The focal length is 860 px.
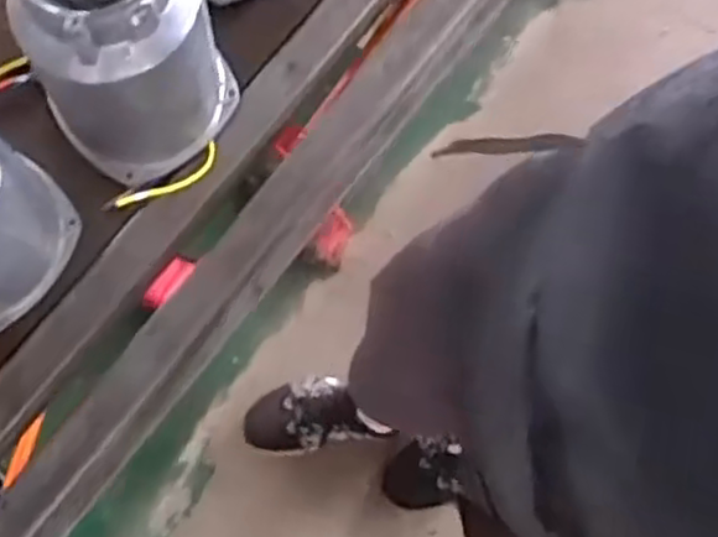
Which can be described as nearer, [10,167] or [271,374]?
[10,167]

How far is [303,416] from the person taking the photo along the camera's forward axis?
1373mm

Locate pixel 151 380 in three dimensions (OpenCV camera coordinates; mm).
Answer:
(-153, 83, 629)

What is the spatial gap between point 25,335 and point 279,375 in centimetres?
83.8

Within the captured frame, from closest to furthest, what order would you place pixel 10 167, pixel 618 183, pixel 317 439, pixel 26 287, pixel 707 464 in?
pixel 707 464 → pixel 618 183 → pixel 10 167 → pixel 26 287 → pixel 317 439

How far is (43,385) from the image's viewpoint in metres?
0.636

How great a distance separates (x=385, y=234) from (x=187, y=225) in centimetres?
85.0

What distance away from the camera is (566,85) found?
5.403ft

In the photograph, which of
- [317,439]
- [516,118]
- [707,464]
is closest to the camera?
[707,464]

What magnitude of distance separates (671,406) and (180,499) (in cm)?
118.0

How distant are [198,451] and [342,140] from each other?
87.5 cm

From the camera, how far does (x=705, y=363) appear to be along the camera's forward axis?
32.7 cm

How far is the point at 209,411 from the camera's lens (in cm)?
144.6

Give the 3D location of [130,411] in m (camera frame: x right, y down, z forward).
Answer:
(-0.168, 0.105, 0.628)

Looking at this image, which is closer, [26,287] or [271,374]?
[26,287]

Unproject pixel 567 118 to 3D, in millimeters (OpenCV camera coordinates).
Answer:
(378, -279, 1639)

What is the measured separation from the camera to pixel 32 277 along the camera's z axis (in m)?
0.602

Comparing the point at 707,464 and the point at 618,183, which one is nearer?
the point at 707,464

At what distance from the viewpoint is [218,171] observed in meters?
0.666

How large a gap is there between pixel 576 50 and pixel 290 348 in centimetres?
77.1

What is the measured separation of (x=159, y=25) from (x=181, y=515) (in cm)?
107.5

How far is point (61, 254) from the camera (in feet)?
2.047

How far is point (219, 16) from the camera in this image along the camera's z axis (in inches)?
28.06
